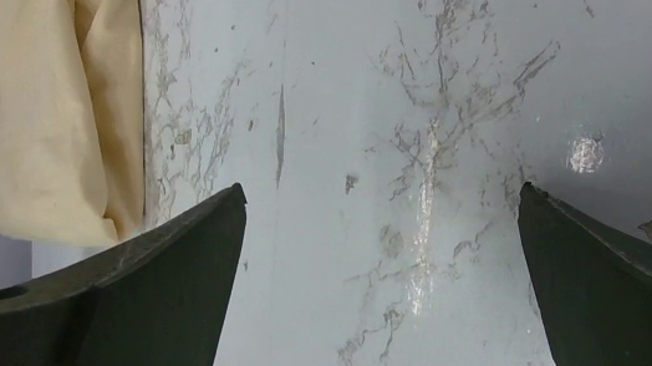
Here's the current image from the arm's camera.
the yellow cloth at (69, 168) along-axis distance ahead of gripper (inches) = 4.8
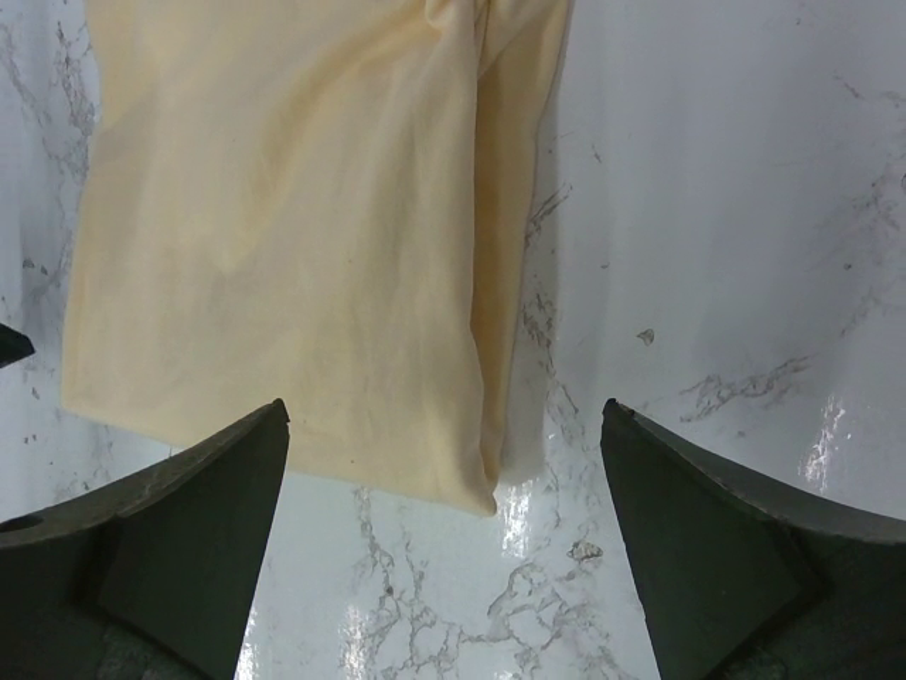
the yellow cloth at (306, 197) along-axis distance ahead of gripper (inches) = 3.6
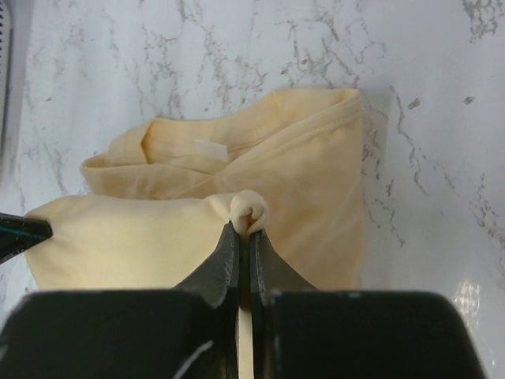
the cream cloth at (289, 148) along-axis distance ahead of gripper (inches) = 2.7
